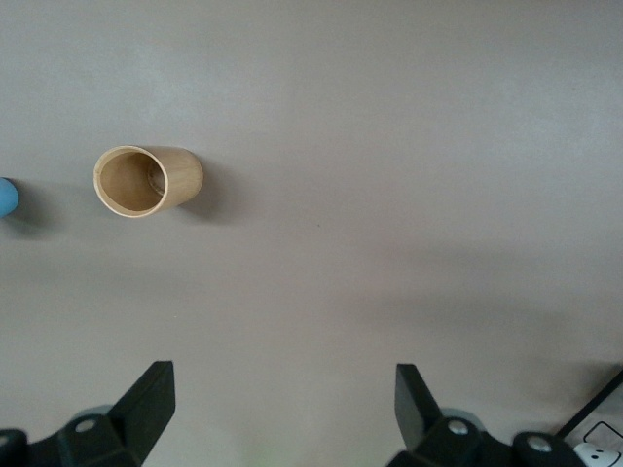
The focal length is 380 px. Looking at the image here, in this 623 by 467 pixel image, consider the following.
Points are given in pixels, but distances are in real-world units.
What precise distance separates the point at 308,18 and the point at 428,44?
0.161m

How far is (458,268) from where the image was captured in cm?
55.2

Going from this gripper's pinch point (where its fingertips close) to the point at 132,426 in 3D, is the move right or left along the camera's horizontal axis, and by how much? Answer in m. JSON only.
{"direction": "left", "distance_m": 0.046}

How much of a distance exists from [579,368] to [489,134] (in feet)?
1.292

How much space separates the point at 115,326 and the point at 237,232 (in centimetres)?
25.1

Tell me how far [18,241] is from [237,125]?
37.8cm

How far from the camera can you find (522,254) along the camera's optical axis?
21.48 inches

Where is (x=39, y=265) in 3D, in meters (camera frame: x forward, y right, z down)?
(0.568, -0.418, 0.046)

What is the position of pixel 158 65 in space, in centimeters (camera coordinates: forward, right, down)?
(50.2, -20.9, -22.8)

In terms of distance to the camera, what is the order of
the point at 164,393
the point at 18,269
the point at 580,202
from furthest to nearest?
1. the point at 18,269
2. the point at 580,202
3. the point at 164,393

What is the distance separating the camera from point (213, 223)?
547 millimetres

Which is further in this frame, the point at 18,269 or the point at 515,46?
the point at 18,269

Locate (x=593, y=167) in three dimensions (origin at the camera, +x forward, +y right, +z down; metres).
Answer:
(0.516, 0.387, -0.093)

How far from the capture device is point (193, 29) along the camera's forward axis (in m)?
0.492

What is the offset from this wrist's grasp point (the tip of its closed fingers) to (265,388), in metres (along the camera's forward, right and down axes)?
(0.440, -0.067, 0.188)

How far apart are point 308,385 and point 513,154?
461 millimetres

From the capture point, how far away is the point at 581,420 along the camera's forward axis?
0.589m

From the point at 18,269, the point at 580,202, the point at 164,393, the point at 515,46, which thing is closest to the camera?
the point at 164,393

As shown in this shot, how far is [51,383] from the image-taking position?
61.2cm

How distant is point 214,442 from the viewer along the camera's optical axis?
24.74 inches

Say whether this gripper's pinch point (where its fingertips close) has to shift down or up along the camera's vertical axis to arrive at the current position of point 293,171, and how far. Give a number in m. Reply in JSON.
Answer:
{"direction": "up", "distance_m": 0.148}

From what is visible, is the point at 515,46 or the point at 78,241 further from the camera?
the point at 78,241

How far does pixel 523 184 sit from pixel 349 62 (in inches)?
11.52

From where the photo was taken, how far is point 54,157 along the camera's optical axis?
532 millimetres

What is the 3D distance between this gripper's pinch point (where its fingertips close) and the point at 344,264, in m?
0.396

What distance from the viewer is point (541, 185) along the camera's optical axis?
52.3 centimetres

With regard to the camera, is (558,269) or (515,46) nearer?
(515,46)
